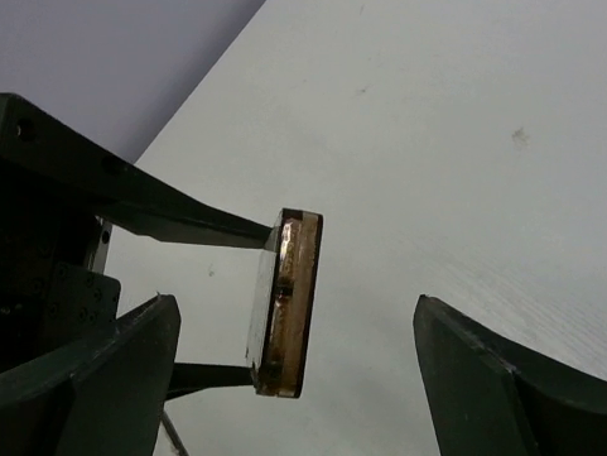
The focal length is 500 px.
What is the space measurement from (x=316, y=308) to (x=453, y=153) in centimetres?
19.8

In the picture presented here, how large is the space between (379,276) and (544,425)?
0.395m

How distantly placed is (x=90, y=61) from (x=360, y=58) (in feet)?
1.254

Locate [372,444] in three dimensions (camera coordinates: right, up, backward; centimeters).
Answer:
(5.7, -17.6, -40.2)

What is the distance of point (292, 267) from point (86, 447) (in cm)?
6.8

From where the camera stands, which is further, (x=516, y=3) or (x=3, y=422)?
(x=516, y=3)

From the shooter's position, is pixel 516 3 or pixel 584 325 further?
pixel 516 3

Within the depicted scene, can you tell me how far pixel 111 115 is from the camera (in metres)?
0.752

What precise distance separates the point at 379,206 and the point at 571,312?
196mm

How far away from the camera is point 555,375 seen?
0.274 feet

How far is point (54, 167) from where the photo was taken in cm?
16.3

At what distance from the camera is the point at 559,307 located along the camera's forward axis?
0.373m

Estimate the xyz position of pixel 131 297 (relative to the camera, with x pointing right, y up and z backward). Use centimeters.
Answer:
(-22.2, -9.0, -63.8)

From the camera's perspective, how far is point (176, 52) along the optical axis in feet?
2.494

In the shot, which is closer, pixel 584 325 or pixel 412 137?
pixel 584 325

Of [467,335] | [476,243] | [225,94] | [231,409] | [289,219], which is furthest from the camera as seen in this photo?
[225,94]

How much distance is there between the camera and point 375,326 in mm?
444

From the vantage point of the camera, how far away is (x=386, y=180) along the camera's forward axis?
503mm

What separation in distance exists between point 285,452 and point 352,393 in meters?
0.082

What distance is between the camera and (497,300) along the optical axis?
15.68 inches

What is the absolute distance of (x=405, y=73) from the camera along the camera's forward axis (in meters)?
0.550

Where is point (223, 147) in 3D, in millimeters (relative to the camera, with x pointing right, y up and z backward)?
(-106, 108, -664)

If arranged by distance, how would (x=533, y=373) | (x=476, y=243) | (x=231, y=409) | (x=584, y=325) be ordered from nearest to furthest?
(x=533, y=373), (x=584, y=325), (x=476, y=243), (x=231, y=409)
